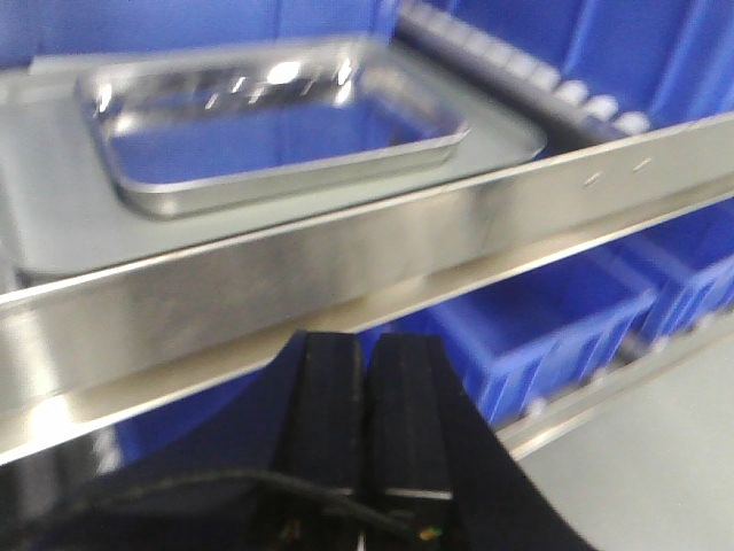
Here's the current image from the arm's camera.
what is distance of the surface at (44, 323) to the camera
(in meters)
Looks like 0.242 meters.
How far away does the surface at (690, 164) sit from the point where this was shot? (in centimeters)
Depth: 48.7 centimeters.
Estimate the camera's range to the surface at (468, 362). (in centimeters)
Its depth is about 76.9 centimeters.
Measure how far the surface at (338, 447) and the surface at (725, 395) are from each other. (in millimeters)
1456 millimeters
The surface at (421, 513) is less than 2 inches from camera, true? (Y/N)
N
